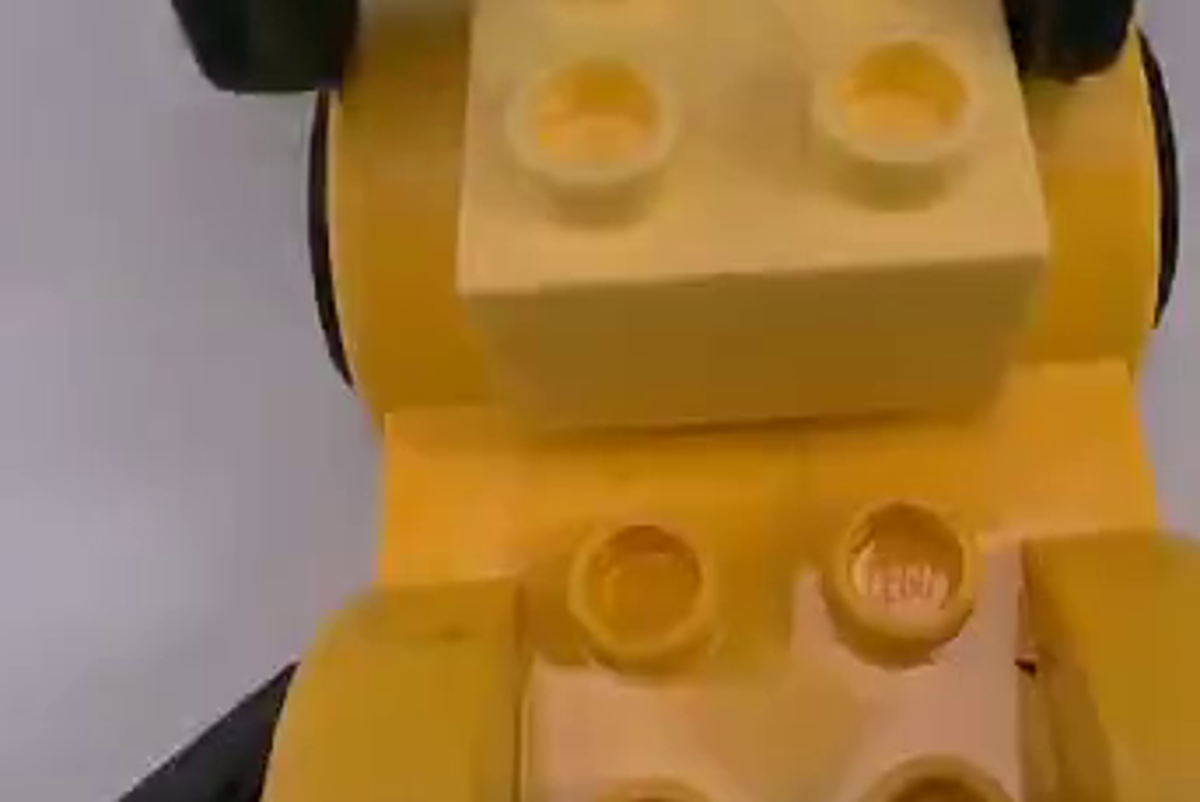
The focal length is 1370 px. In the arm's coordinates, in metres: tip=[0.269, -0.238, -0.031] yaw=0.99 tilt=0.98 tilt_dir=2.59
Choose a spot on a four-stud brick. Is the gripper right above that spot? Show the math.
Four-stud brick: at (746, 306)
Where the gripper would land: (799, 726)
Error right in the image ≈ -0.002 m
Error up in the image ≈ 0.017 m
Image right, in the arm's axes = (cos(yaw), sin(yaw)) = (cos(0.99), sin(0.99)) = (0.549, 0.836)
Image up, in the arm's axes = (-sin(yaw), cos(yaw)) = (-0.836, 0.549)
Move = error right * image right + error up * image up = -0.002 * (0.549, 0.836) + 0.017 * (-0.836, 0.549) = (-0.015, 0.008) m
New position = tip + move = (0.269, -0.238) + (-0.015, 0.008) = (0.254, -0.230) m
Distance to move = sqrt((-0.015)^2 + 0.008^2) = 0.017 m
Lined up (within 0.02 m)? 0.017 < 0.02, so yes
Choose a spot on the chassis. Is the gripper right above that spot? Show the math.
Chassis: at (442, 492)
Where the gripper would land: (799, 726)
Error right in the image ≈ -0.024 m
Error up in the image ≈ 0.013 m
Image right, in the arm's axes = (cos(yaw), sin(yaw)) = (cos(0.99), sin(0.99)) = (0.549, 0.836)
Image up, in the arm's axes = (-sin(yaw), cos(yaw)) = (-0.836, 0.549)
Move = error right * image right + error up * image up = -0.024 * (0.549, 0.836) + 0.013 * (-0.836, 0.549) = (-0.024, -0.013) m
New position = tip + move = (0.269, -0.238) + (-0.024, -0.013) = (0.245, -0.251) m
Distance to move = sqrt((-0.024)^2 + (-0.013)^2) = 0.027 m
Lined up (within 0.02 m)? 0.027 >= 0.02, so no
